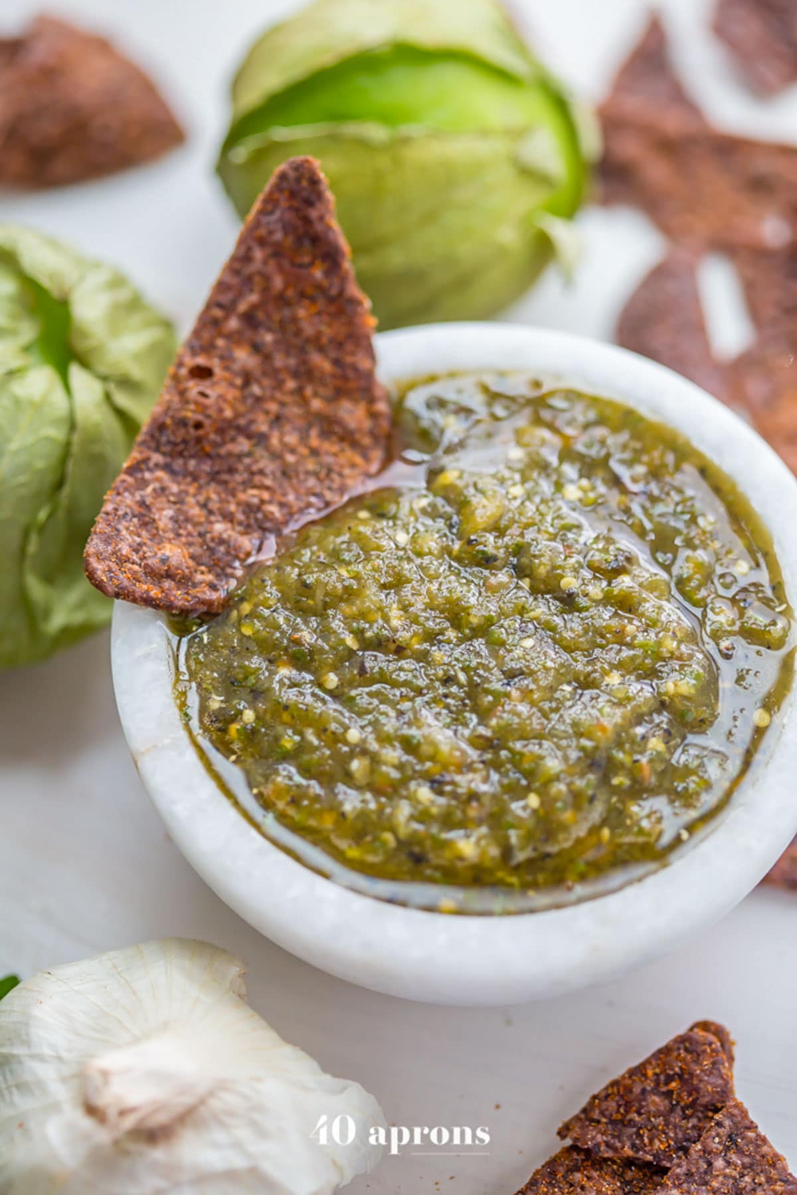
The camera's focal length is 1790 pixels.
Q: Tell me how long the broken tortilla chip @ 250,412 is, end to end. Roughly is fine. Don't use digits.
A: six centimetres
